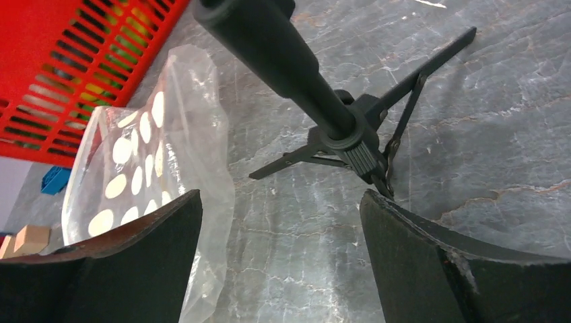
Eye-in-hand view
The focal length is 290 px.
- If I'm looking through this camera, how far away is the bag at pixel (202, 134)?
A. 23.8cm
B. 52.3cm
C. 16.1cm
D. 35.3cm
- A
- Which would the camera see as farther away: the spot at (197, 281) or the spot at (124, 248)?
A. the spot at (124, 248)
B. the spot at (197, 281)
- B
- So how far away from us is the spot at (424, 233) in this picture?
A. 3.6cm
B. 5.6cm
C. 13.8cm
D. 8.8cm
- D
- Estimate how far from the lens the spot at (468, 16) is.
A. 39.1cm
B. 77.6cm
C. 19.7cm
- C
- Say the depth of the spot at (139, 77).
A. 25.3cm
B. 43.6cm
- B
